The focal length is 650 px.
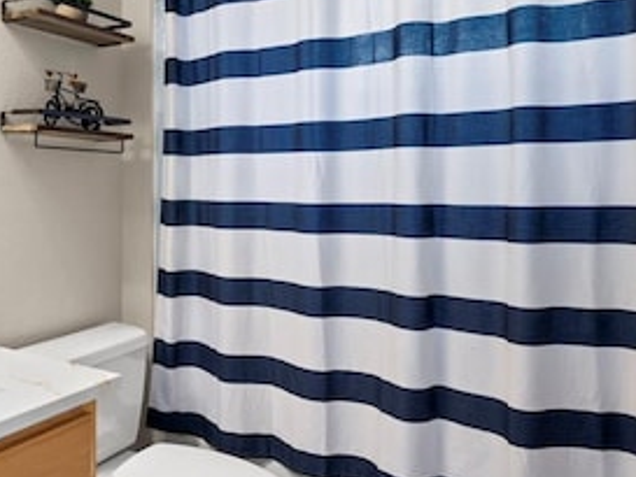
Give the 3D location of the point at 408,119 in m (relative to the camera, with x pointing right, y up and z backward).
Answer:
(0.21, 0.31, -1.75)

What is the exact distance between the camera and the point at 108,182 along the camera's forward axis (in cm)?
205

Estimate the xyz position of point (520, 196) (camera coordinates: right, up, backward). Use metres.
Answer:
(0.44, 0.10, -1.66)

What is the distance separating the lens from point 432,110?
1.75 m

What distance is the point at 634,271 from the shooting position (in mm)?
1602

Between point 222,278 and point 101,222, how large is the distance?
0.44 meters

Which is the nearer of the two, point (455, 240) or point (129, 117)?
point (455, 240)

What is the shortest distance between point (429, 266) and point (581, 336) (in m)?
0.35

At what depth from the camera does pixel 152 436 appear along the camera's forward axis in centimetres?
213

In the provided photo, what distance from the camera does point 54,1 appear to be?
1.62 meters

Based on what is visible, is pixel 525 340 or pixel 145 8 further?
pixel 145 8

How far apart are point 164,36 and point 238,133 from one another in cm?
44

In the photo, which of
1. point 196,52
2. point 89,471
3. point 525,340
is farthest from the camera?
point 196,52

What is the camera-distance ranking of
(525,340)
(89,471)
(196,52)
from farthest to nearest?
1. (196,52)
2. (525,340)
3. (89,471)

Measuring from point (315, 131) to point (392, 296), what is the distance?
0.49 m

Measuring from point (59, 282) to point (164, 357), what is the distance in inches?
17.1

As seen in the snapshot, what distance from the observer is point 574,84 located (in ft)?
5.30

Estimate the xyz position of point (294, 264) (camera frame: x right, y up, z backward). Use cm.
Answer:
(-8, -7, -191)

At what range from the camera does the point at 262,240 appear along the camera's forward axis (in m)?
1.94

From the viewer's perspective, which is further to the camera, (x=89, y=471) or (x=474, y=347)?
(x=474, y=347)

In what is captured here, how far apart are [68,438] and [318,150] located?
1.03 meters

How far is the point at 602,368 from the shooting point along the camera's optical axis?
165 centimetres

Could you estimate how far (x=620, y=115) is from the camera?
158cm
